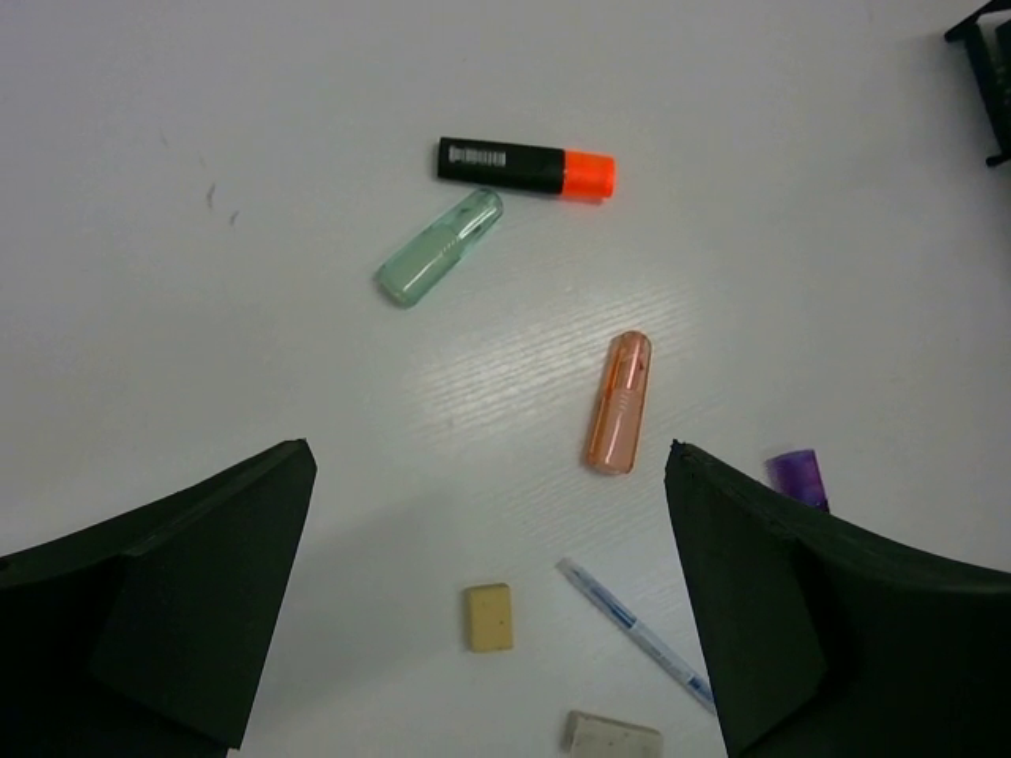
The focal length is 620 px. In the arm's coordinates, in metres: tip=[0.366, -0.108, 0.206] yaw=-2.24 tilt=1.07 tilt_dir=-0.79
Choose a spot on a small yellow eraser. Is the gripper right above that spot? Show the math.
Small yellow eraser: at (490, 604)
Going straight down, the gripper lands at: (422, 479)
Error right in the picture ~ 0.037 m
Error up in the picture ~ -0.066 m
Picture right, in the arm's axes = (cos(yaw), sin(yaw)) = (cos(-2.24), sin(-2.24)) = (-0.620, -0.784)
Picture up, in the arm's axes = (-sin(yaw), cos(yaw)) = (0.784, -0.620)
Move = error right * picture right + error up * picture up = 0.037 * (-0.620, -0.784) + (-0.066) * (0.784, -0.620) = (-0.075, 0.012) m
New position = tip + move = (0.366, -0.108) + (-0.075, 0.012) = (0.291, -0.096) m
Length of the move = sqrt((-0.075)**2 + 0.012**2) = 0.076 m
Lined up (within 0.02 m)? 0.076 >= 0.02, so no
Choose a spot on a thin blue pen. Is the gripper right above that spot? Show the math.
Thin blue pen: at (574, 572)
Going straight down, the gripper lands at: (422, 479)
Error right in the picture ~ 0.087 m
Error up in the picture ~ -0.052 m
Picture right, in the arm's axes = (cos(yaw), sin(yaw)) = (cos(-2.24), sin(-2.24)) = (-0.620, -0.784)
Picture up, in the arm's axes = (-sin(yaw), cos(yaw)) = (0.784, -0.620)
Move = error right * picture right + error up * picture up = 0.087 * (-0.620, -0.784) + (-0.052) * (0.784, -0.620) = (-0.095, -0.036) m
New position = tip + move = (0.366, -0.108) + (-0.095, -0.036) = (0.271, -0.144) m
Length of the move = sqrt((-0.095)**2 + (-0.036)**2) = 0.102 m
Lined up (within 0.02 m)? 0.102 >= 0.02, so no
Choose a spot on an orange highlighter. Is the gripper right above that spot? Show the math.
Orange highlighter: at (612, 446)
Going straight down, the gripper lands at: (422, 479)
Error right in the picture ~ 0.107 m
Error up in the picture ~ 0.018 m
Picture right, in the arm's axes = (cos(yaw), sin(yaw)) = (cos(-2.24), sin(-2.24)) = (-0.620, -0.784)
Picture up, in the arm's axes = (-sin(yaw), cos(yaw)) = (0.784, -0.620)
Move = error right * picture right + error up * picture up = 0.107 * (-0.620, -0.784) + 0.018 * (0.784, -0.620) = (-0.052, -0.095) m
New position = tip + move = (0.366, -0.108) + (-0.052, -0.095) = (0.314, -0.203) m
Length of the move = sqrt((-0.052)**2 + (-0.095)**2) = 0.108 m
Lined up (within 0.02 m)? 0.108 >= 0.02, so no
